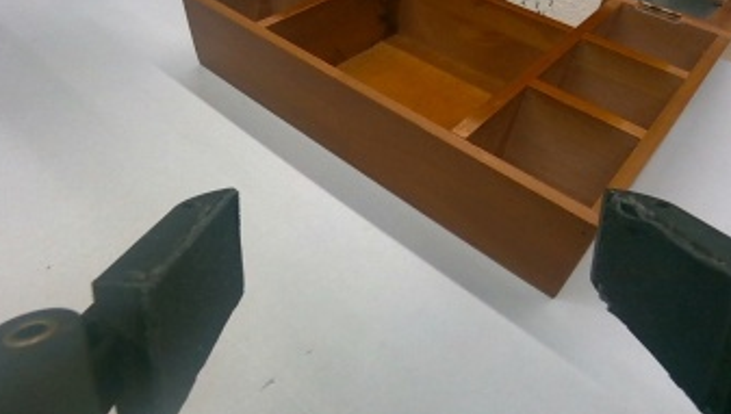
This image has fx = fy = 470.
(1) The point at (567, 226) to the point at (48, 317), how far (cm)?
Solution: 16.1 centimeters
(2) From where this photo was taken, how far away is the point at (163, 122) (cm)?
Solution: 27.0 centimeters
(3) What's the depth of the point at (48, 317) in this frame (cm)?
Solution: 6.3 centimeters
